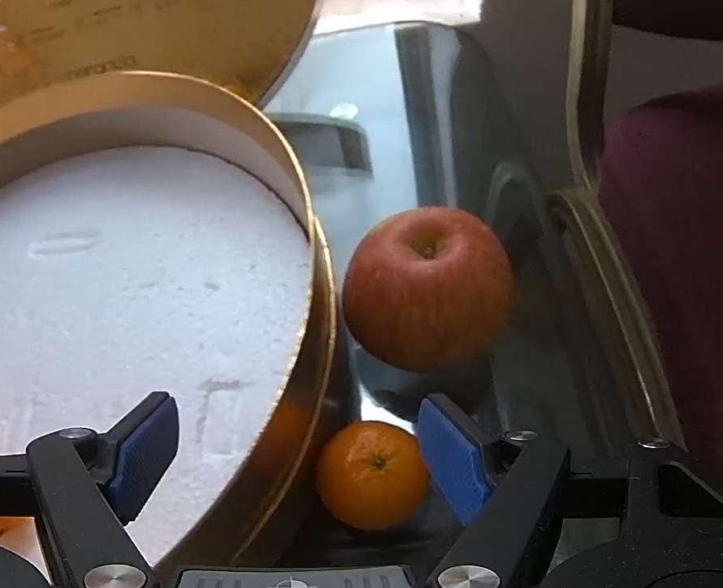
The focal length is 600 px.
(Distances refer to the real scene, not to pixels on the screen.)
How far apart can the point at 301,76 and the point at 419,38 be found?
0.373 feet

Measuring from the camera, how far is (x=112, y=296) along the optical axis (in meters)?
0.329

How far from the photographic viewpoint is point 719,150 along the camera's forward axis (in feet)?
1.199

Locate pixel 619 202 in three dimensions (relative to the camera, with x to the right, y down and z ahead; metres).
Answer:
(0.178, -0.061, 0.383)

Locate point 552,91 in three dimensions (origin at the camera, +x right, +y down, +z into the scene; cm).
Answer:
(17.0, -17.5, 49.0)

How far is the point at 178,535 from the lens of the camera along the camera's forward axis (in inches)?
9.71

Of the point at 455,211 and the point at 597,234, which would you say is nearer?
the point at 455,211

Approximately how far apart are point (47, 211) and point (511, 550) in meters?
0.402

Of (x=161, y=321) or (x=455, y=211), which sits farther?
(x=161, y=321)

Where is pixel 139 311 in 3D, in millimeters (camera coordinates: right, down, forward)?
(-124, 10, 321)

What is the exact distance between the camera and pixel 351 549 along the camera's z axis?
26.6cm

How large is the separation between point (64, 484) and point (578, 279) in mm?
336

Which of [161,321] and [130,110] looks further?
[130,110]

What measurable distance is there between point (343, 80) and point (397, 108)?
6.0 cm

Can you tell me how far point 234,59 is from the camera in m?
0.392

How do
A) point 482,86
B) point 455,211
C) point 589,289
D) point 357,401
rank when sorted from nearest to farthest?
1. point 455,211
2. point 357,401
3. point 589,289
4. point 482,86

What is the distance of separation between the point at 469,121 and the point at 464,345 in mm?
235

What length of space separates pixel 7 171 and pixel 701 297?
0.485m

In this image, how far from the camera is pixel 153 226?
1.167 ft

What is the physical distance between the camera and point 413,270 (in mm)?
259

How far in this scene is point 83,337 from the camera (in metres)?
0.315

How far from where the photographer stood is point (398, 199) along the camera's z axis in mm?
396

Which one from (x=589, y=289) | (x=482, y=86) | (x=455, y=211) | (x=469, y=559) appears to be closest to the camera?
(x=469, y=559)
